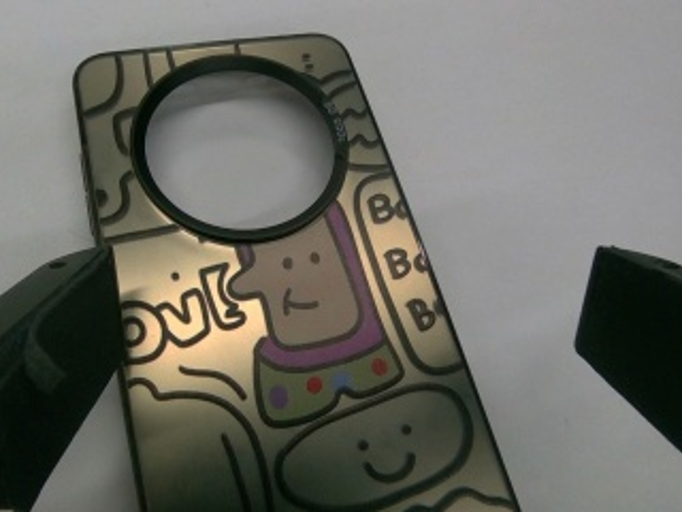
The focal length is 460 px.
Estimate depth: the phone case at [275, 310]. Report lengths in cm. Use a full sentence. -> The distance between the lens and the phone case at [275, 310] is 10.7 cm.
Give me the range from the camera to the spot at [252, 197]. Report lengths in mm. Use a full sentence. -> Relative to the camera, the spot at [252, 197] sits at a depth of 127 mm.
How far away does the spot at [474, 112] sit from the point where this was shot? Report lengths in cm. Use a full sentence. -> The distance between the lens and the spot at [474, 112] is 15.8 cm.
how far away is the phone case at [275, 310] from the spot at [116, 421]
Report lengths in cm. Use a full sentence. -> The distance separating the spot at [116, 421] and the phone case at [275, 310] is roughly 4.4 cm.
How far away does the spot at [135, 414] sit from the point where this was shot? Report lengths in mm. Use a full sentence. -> The distance between the lens and the spot at [135, 414] is 93 mm.
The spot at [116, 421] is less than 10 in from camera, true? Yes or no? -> Yes
